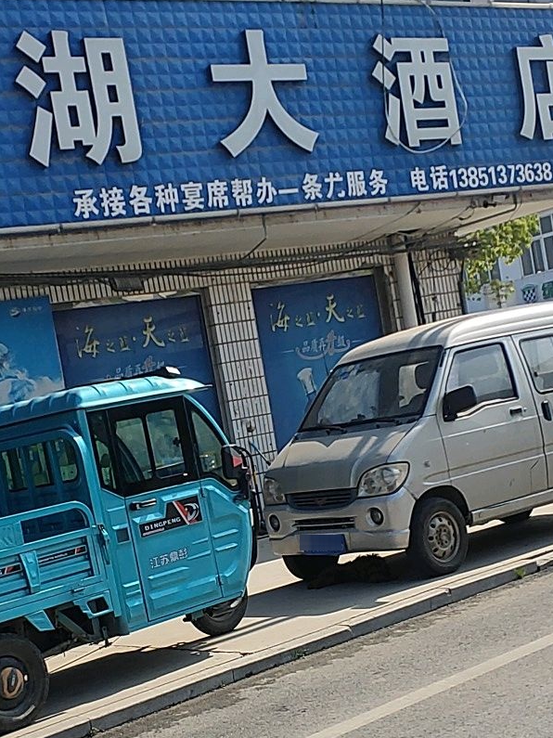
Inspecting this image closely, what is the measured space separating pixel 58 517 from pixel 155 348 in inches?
331

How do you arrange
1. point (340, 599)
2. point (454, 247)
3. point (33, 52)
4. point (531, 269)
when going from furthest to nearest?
point (531, 269) > point (454, 247) > point (33, 52) > point (340, 599)

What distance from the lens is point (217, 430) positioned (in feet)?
33.0

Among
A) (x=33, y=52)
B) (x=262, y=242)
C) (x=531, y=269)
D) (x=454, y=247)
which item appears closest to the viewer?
(x=33, y=52)

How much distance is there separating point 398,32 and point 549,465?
7365 mm

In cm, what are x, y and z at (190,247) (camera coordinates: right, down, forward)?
(-107, -150, 1686)

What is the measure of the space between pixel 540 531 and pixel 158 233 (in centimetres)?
542

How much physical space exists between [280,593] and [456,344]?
9.12ft

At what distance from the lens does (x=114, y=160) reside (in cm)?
1498

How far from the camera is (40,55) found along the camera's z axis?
14628 millimetres

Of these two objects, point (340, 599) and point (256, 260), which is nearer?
point (340, 599)

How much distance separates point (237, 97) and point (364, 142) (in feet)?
6.20

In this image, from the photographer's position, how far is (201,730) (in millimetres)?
7834

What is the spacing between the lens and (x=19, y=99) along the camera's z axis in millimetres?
14452

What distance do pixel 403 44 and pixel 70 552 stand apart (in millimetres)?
10911

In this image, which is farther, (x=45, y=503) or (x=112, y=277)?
(x=112, y=277)

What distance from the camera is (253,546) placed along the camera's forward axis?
10266 mm

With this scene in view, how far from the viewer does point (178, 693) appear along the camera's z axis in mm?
8801

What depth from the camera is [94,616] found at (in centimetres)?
888

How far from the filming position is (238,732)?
7579 millimetres

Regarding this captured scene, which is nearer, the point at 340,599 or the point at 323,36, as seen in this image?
the point at 340,599

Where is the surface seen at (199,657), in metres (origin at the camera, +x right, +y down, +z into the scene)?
(-0.56, 2.11, 9.75)

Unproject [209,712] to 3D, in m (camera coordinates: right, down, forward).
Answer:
(-0.42, 2.15, 8.32)
